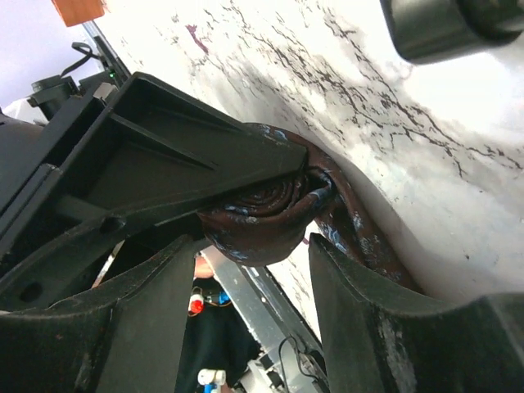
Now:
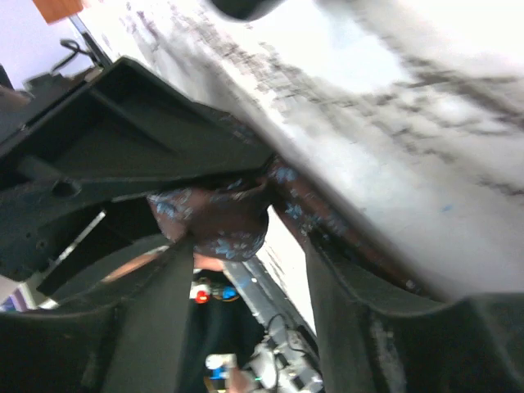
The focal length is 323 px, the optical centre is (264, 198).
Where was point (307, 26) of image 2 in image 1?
[458, 69]
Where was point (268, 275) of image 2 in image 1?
[284, 297]
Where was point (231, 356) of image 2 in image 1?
[221, 373]
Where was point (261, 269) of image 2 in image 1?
[276, 290]
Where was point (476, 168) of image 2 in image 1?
out of view
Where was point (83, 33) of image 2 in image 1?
[94, 36]
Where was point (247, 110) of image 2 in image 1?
[322, 139]
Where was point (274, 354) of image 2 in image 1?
[267, 373]
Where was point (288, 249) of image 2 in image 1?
hidden
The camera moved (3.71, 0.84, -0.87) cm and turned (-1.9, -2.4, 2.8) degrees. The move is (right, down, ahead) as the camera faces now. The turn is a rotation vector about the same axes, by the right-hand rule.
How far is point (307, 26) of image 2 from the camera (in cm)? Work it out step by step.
Match in image 1: (458, 69)
Lens distortion: small
Without the rotation = (458, 69) rotated by (1.9, 2.4, -2.8) degrees = (473, 43)
Disparity in x = 473 - 307 = 166 px
Pixels from centre = 473 - 264 = 209 px
Depth = (focal length · move right - pixels from centre · move ahead) / disparity = (323 · 3.71 - 209 · (-0.87)) / 166 = (1198.33 - (-181.83)) / 166 = 1380.16 / 166 = 8.3 cm
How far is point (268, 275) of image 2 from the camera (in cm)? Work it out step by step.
Match in image 1: (284, 297)
Lens distortion: small
Without the rotation = (284, 297) rotated by (1.9, 2.4, -2.8) degrees = (302, 284)
Disparity in x = 302 - 268 = 34 px
Pixels from centre = 302 - 264 = 38 px
Depth = (focal length · move right - pixels from centre · move ahead) / disparity = (323 · 3.71 - 38 · (-0.87)) / 34 = (1198.33 - (-33.06)) / 34 = 1231.39 / 34 = 36.2 cm
